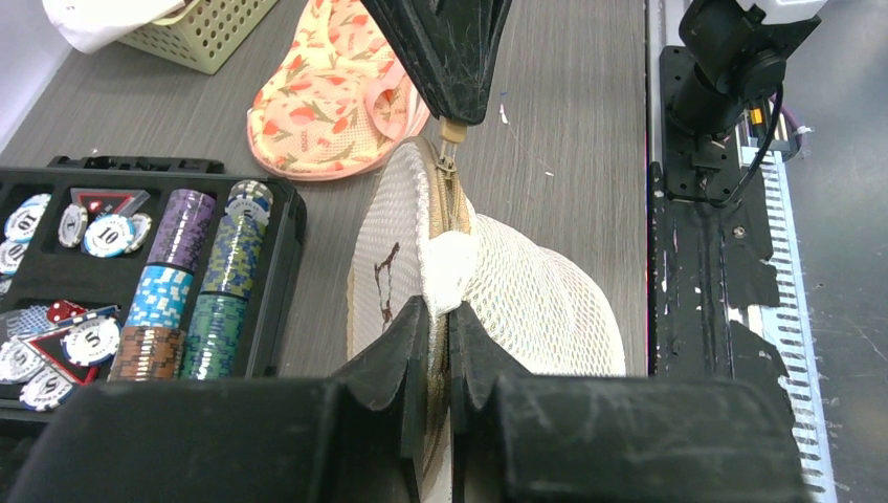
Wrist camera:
Give the horizontal offset in the image from the fingertips to the peach floral garment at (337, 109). Measure in millimetres. Roughly is fine. Digits only. Positive means right. -105
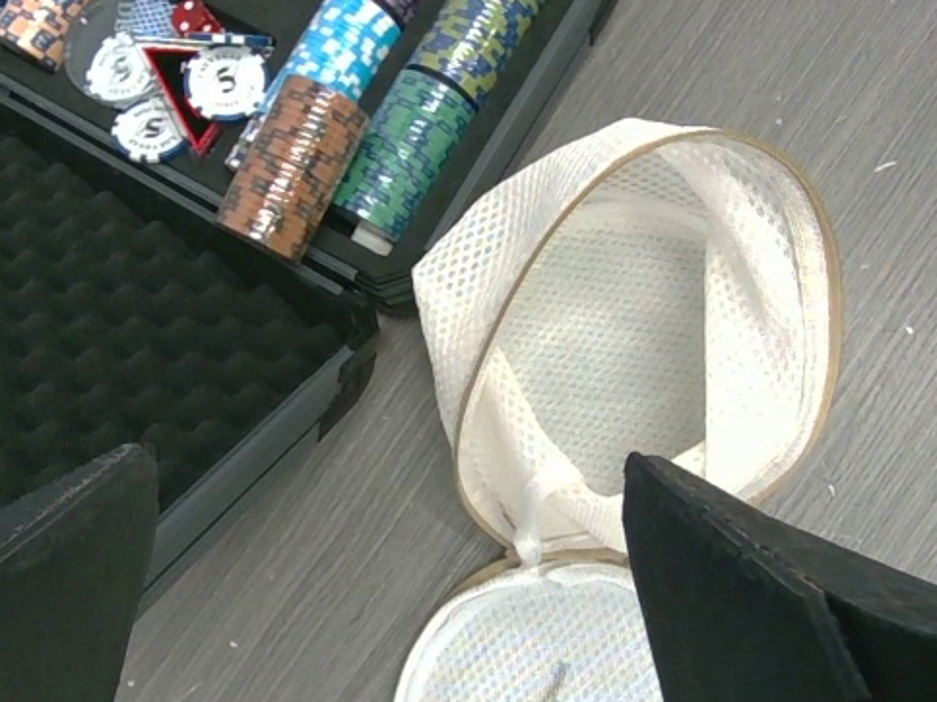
Give the horizontal offset in the image from the fingertips to the laundry bag at (627, 286). Measure in millimetres. Roughly is fine. Digits only. Positive means right. 108
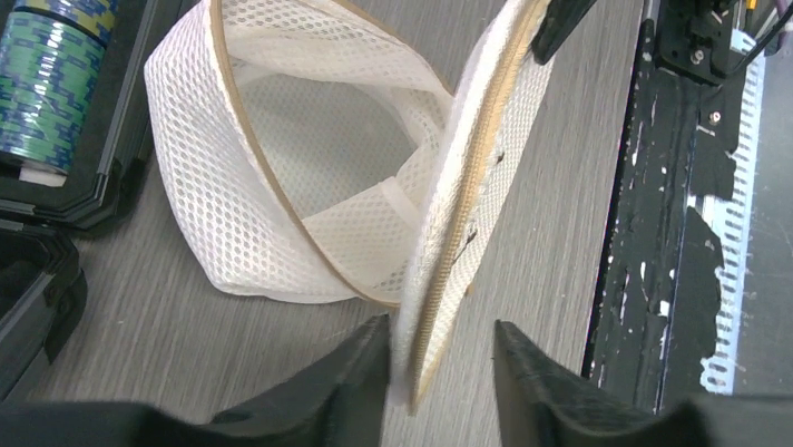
Give the horizontal offset in the image from the fingertips to the black case at (29, 214). Measure in millimetres. Roughly is fine. Digits only. Positive means right. -196
